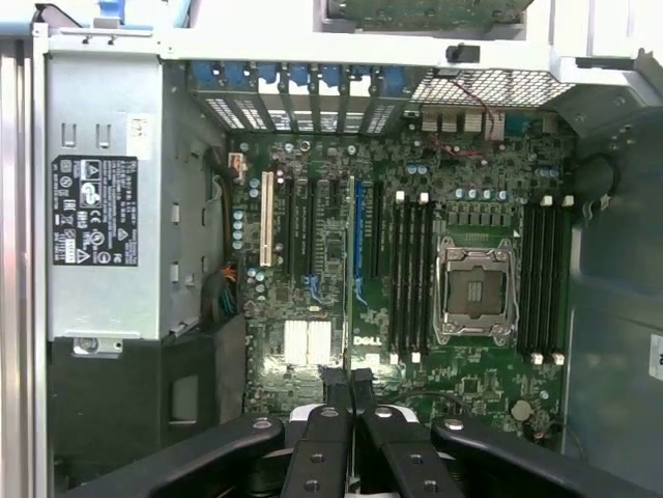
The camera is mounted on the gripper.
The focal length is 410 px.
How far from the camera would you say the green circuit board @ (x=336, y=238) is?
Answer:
38.6 cm.
